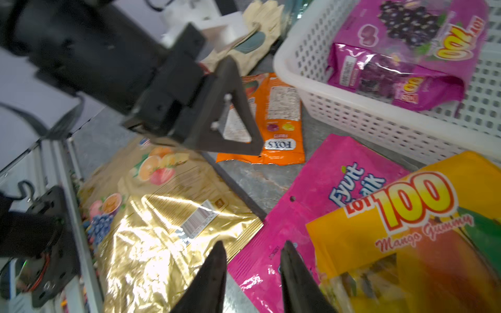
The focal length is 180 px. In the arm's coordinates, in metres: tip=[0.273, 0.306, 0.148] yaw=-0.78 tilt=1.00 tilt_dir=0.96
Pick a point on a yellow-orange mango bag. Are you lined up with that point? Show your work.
Yellow-orange mango bag: pixel (407, 230)
Going straight down, the gripper lands at: (279, 257)
Offset right in the picture: about 0.098 m
Offset up in the picture: about 0.014 m
Picture right, in the arm's axes = (cos(yaw), sin(yaw)) = (cos(-0.78), sin(-0.78)) = (0.711, -0.703)
Picture up, in the arm's axes = (-sin(yaw), cos(yaw)) = (0.703, 0.711)
Move = offset right * picture right + offset up * picture up = 0.098 * (0.711, -0.703) + 0.014 * (0.703, 0.711) = (0.080, -0.059) m
Goal = tip + move = (0.273, 0.306) + (0.080, -0.059) = (0.353, 0.247) m
Length of the move = sqrt(0.080^2 + (-0.059)^2) = 0.099 m
Lined up (within 0.02 m)? 0.099 >= 0.02, so no
